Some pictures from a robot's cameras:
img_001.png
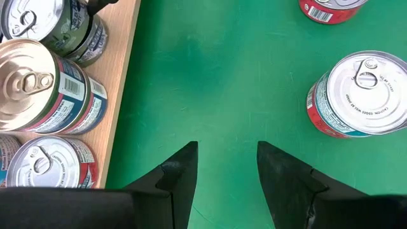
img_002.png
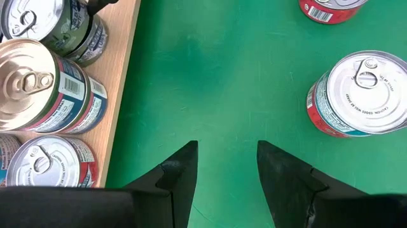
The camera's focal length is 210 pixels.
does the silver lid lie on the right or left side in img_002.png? right
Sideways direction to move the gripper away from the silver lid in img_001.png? left
